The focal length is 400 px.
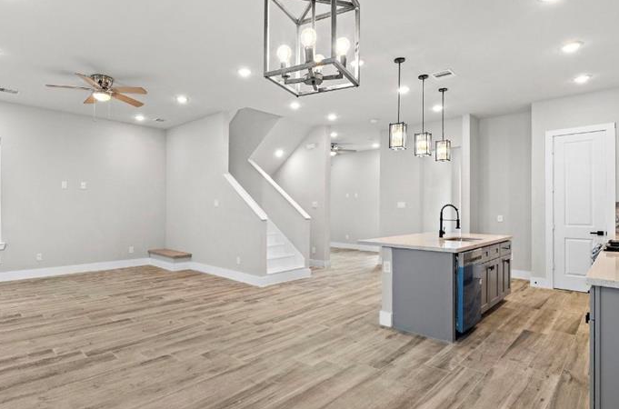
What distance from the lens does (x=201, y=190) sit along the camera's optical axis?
7.21 meters

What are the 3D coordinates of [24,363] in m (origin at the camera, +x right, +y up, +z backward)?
(-2.26, -1.25, -2.98)

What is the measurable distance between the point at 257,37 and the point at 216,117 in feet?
10.6

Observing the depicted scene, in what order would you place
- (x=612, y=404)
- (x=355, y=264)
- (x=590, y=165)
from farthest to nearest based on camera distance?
(x=355, y=264)
(x=590, y=165)
(x=612, y=404)

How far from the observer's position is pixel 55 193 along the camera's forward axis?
6.49 meters

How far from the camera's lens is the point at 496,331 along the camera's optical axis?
4.24 meters

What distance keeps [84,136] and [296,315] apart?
5.18m

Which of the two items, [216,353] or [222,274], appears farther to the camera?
[222,274]

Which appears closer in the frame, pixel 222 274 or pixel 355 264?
pixel 222 274

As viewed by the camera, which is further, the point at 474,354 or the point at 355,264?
the point at 355,264

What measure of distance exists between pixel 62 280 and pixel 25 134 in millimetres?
2476

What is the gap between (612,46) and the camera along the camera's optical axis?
4266 millimetres

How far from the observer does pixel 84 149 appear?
685 cm

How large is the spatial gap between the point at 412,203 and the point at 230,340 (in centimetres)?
527

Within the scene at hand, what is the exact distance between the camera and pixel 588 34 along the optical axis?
3.94 metres

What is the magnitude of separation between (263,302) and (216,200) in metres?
2.42

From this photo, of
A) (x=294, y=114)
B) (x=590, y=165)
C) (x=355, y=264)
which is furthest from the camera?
(x=355, y=264)

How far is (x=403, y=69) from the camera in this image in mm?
4796

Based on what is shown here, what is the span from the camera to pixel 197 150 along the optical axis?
728cm

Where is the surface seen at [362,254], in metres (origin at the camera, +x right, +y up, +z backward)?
(1.29, -1.27, -10.34)

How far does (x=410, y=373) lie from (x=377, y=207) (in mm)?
8463

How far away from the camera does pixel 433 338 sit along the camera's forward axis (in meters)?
3.89

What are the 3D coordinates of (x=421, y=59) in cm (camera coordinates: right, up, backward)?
(121, 160, -450)
